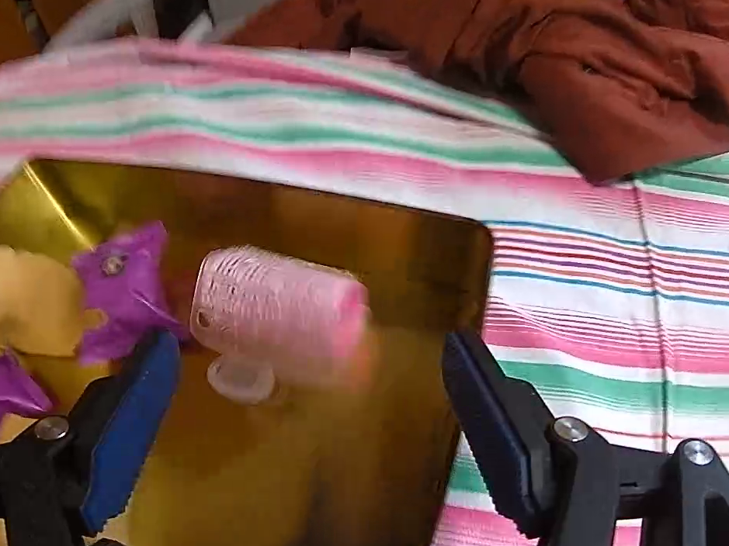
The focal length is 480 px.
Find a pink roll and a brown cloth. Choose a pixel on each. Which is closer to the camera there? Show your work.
Pink roll: at (287, 314), depth ≈ 17.9 cm
Brown cloth: at (684, 69), depth ≈ 24.6 cm
Compare the depths: 17.9 < 24.6
Closer: pink roll
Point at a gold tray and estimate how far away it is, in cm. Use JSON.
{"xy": [274, 528], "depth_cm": 15.2}
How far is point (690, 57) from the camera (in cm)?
24.5
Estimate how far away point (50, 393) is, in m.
0.205
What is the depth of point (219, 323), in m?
0.187
